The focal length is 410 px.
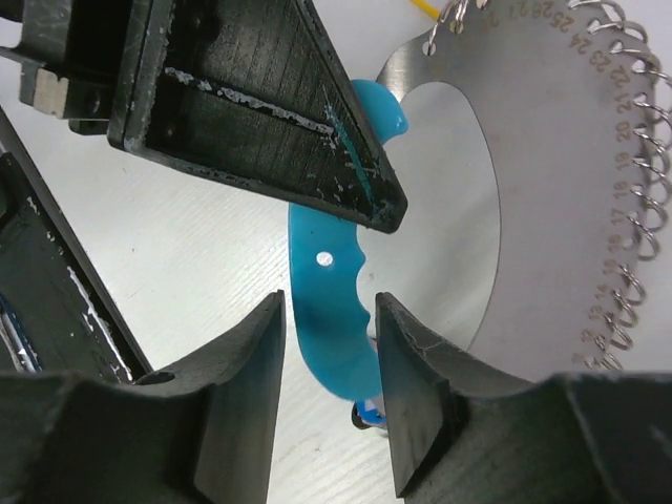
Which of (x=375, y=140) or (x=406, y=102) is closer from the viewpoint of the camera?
(x=375, y=140)

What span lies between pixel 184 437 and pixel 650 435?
4.9cm

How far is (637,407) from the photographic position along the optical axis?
3.2 cm

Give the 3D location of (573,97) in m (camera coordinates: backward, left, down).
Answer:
(-0.214, -0.126, -0.083)

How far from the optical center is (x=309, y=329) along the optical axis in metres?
0.144

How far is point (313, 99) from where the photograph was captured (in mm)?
113

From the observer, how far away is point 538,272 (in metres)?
0.211

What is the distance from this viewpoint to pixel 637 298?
19.8cm

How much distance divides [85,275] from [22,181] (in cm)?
9.8

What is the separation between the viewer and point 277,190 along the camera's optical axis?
12.1 cm

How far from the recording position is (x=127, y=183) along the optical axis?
11.29 inches

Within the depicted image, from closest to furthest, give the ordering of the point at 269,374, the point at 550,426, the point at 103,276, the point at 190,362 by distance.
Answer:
the point at 550,426 → the point at 190,362 → the point at 269,374 → the point at 103,276

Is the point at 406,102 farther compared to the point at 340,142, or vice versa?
the point at 406,102

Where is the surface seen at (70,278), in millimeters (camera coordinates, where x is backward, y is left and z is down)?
(-288, 188, 18)

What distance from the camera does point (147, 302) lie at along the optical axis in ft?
0.892

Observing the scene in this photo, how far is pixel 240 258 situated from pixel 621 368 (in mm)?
213

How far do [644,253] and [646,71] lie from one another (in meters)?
0.093

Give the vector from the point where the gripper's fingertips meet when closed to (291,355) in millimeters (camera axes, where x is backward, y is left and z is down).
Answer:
(-91, 24, 43)

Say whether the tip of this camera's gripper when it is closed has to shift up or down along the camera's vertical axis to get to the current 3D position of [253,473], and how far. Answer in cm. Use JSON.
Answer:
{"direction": "down", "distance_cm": 3.0}

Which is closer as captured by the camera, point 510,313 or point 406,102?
point 510,313

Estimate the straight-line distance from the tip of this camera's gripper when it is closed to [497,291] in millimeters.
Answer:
109

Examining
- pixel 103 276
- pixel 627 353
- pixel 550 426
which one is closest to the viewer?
pixel 550 426

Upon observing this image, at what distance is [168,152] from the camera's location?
0.363ft

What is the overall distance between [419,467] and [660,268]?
191 millimetres

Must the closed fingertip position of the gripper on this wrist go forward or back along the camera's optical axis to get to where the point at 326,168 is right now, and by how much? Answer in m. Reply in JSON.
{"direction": "back", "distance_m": 0.030}

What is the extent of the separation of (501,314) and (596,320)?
0.044 m

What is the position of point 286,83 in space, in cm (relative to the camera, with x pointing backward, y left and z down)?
(-11.1, 1.4, -4.6)
